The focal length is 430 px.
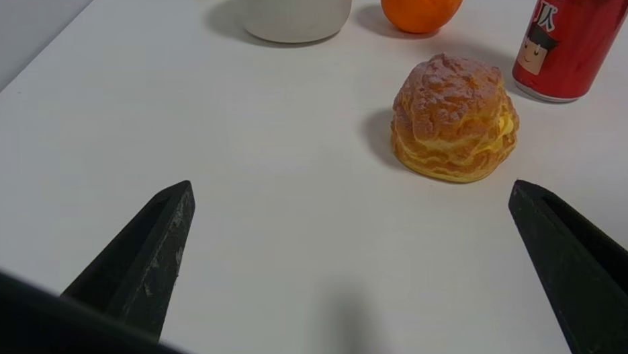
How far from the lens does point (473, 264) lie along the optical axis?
212 mm

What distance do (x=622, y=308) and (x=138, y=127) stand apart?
0.949ft

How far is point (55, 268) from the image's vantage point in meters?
0.213

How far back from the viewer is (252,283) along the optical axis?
0.674 feet

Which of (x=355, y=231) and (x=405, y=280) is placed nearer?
(x=405, y=280)

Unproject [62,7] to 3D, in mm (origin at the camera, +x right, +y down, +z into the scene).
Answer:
(-240, -161, 417)

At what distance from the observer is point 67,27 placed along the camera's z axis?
41.6 centimetres

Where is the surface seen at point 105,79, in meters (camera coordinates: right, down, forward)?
(-0.165, -0.077, 0.345)

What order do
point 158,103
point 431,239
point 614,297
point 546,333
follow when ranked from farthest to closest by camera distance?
1. point 158,103
2. point 431,239
3. point 546,333
4. point 614,297

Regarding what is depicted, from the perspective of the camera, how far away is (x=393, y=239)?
0.224m

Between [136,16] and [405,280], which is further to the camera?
[136,16]

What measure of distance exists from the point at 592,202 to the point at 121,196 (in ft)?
0.883

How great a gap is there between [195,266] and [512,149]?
188 mm

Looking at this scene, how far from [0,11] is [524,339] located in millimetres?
419

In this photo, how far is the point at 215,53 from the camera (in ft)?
1.234

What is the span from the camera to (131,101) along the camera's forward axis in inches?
12.62

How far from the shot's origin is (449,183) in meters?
0.254

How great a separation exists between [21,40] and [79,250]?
0.238 metres

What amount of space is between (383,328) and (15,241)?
195mm

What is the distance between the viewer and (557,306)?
0.096 m

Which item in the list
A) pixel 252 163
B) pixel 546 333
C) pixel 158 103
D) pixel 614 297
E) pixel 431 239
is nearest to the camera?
pixel 614 297

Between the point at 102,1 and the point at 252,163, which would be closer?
the point at 252,163

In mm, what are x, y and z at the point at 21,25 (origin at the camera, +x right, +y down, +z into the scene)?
(-242, -124, 361)
